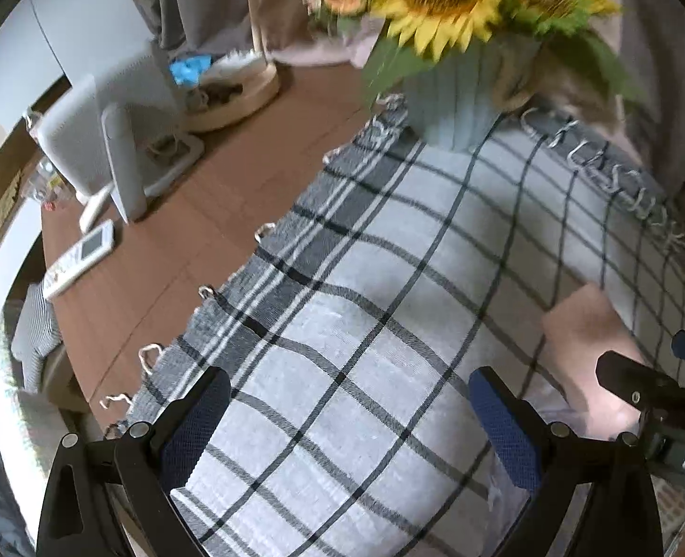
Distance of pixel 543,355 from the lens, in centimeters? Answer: 18.7 cm.
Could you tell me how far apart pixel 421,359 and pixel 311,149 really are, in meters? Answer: 0.248 m.
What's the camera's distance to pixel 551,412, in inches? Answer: 6.5 in.
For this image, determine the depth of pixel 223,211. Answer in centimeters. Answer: 27.9 cm.
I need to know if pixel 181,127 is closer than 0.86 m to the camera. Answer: Yes.
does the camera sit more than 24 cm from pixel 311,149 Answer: Yes.
